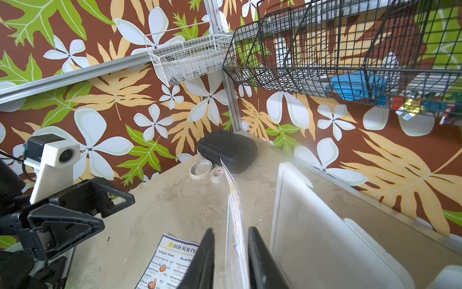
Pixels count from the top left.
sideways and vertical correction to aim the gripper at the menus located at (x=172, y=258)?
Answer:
left: 0.143 m; down: 0.321 m
